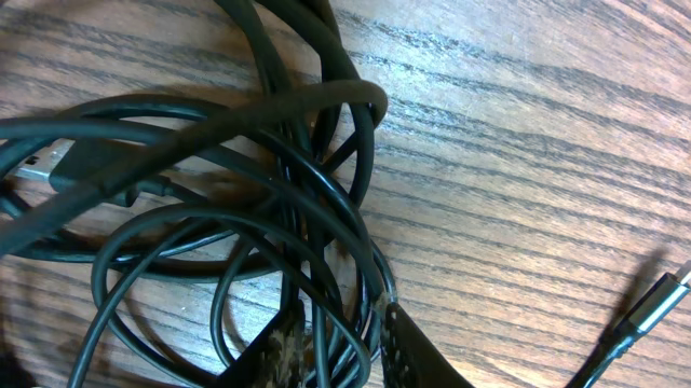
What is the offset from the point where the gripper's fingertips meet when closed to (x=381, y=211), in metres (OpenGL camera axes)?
(0.012, 0.028, -0.015)

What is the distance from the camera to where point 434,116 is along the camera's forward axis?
0.342 feet

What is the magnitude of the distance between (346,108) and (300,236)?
0.04 metres

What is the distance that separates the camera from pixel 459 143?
0.11 m

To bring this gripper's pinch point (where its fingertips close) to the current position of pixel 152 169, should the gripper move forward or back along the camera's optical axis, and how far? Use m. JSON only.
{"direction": "back", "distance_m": 0.026}

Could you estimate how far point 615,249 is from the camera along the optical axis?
12.4 centimetres

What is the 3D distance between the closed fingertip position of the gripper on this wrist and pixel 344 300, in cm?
2.1

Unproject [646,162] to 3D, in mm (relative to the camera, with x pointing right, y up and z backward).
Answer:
(101, 11, -117)

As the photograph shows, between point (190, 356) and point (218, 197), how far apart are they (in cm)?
5.6

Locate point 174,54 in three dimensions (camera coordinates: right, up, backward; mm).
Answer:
(-45, 37, -92)

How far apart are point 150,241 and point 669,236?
6.95 inches

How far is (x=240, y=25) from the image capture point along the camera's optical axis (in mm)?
91

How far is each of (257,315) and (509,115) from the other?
0.333 feet

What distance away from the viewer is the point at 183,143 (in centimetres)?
7.0

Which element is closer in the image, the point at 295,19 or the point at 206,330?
the point at 295,19

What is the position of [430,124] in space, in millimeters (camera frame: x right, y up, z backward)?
(25, 21, -105)

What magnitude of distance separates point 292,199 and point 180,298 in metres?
0.05

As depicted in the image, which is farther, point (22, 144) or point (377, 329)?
point (377, 329)

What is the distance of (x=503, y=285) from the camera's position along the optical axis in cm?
12.3

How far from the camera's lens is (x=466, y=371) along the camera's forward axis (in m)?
0.13

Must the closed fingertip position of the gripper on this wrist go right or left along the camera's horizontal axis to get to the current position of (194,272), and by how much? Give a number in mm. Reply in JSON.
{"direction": "left", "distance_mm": 45}

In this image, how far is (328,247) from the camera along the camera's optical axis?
11.1 centimetres

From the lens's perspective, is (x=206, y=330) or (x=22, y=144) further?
(x=206, y=330)

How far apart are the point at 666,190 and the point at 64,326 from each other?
203 mm

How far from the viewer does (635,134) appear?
114 mm
